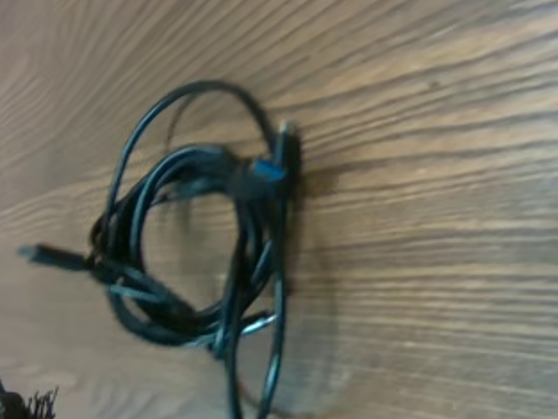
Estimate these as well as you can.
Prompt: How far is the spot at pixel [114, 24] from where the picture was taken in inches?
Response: 15.4 inches, roughly.

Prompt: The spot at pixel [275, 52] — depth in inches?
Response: Estimated at 10.9 inches.

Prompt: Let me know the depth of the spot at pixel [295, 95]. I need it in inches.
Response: Approximately 10.6 inches.

